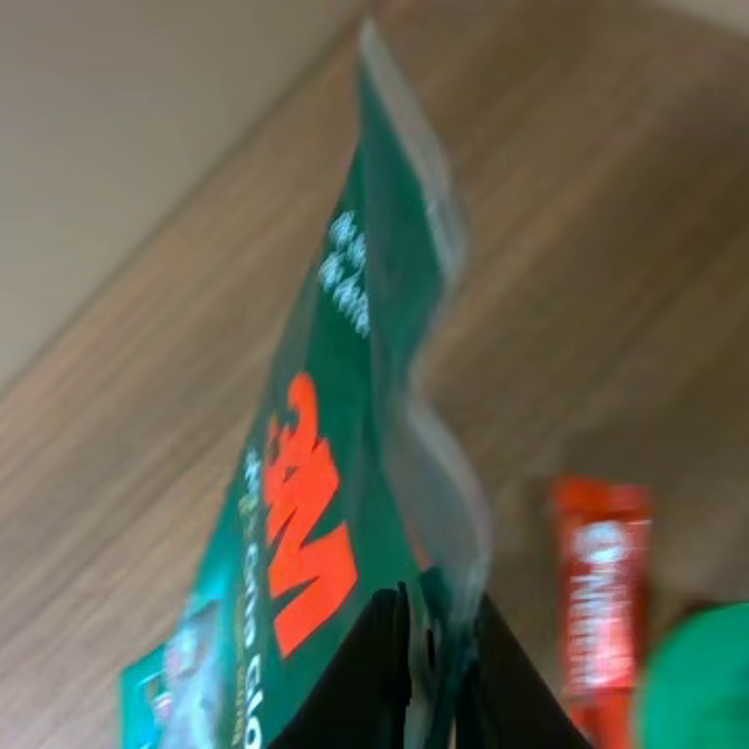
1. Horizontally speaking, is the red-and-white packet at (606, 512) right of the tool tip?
Yes.
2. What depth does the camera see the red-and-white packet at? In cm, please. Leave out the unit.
25.8
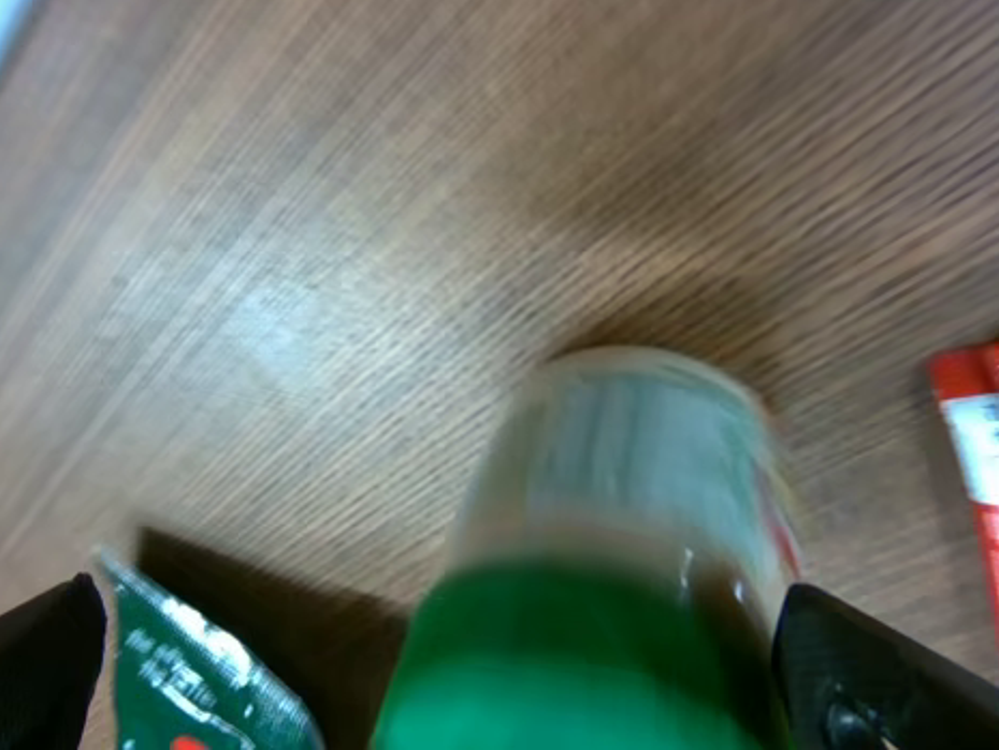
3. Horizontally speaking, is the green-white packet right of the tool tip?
No.
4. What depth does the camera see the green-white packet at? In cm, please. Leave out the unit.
23.2
